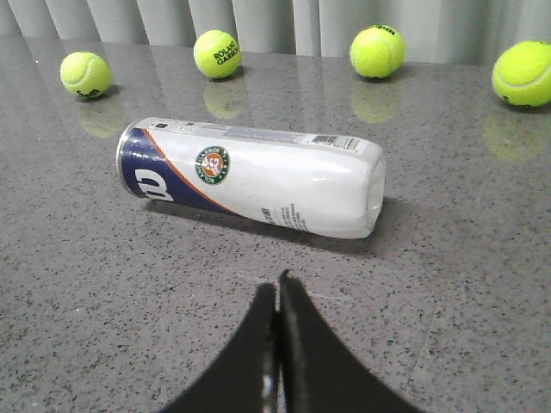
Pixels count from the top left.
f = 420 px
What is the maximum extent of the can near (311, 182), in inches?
8.3 in.
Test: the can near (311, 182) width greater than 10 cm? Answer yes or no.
No.
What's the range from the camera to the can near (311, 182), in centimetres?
28.3 cm.
